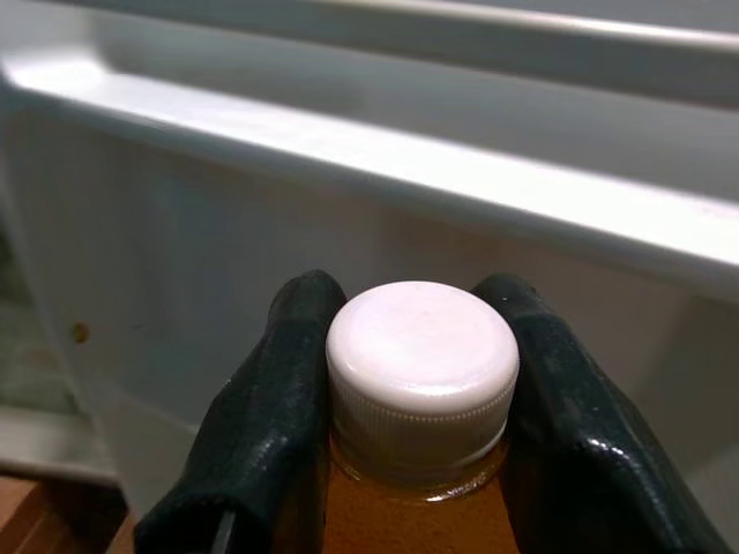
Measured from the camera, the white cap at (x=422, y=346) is 2.6 in away.
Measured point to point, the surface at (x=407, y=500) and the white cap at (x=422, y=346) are 0.9 in apart.
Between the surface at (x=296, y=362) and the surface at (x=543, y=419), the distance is 1.3 in.
